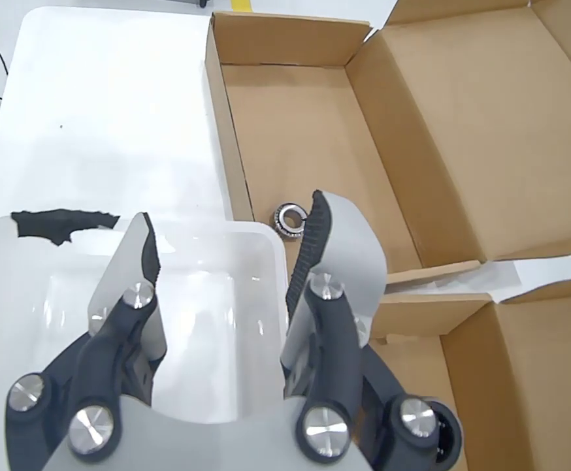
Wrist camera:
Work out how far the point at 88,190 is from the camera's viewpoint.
Somewhere near 11.0 inches.
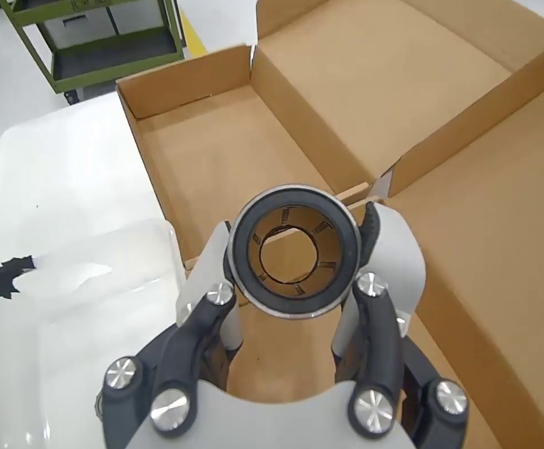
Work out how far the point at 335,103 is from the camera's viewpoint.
Somewhere near 13.3 inches.
